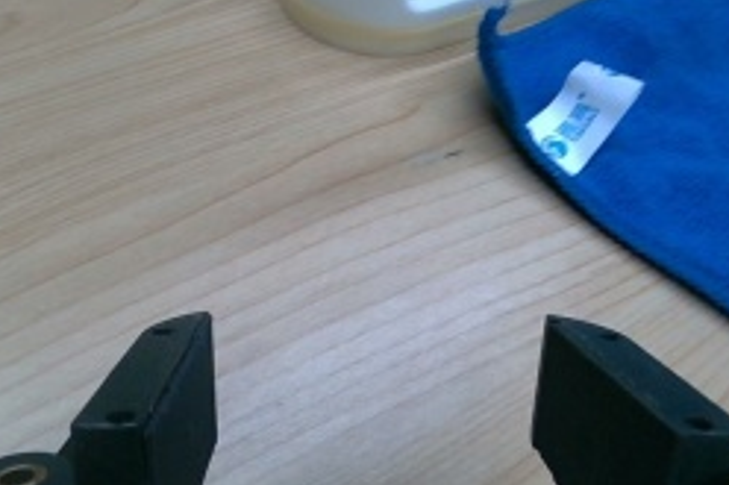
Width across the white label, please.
18 mm.

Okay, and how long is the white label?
28 mm.

